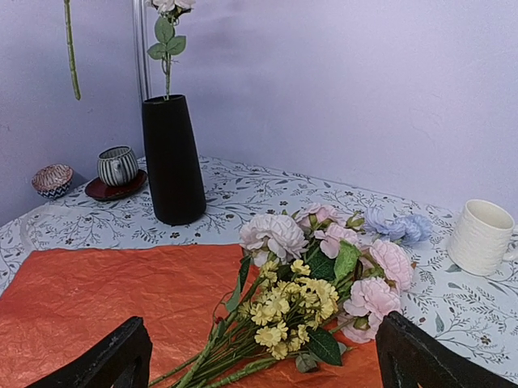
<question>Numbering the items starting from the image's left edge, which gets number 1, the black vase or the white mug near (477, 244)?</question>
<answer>The black vase.</answer>
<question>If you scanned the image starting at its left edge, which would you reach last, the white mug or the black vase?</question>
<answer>The white mug.</answer>
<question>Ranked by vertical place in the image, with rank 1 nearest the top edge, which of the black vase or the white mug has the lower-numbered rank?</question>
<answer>The black vase.</answer>
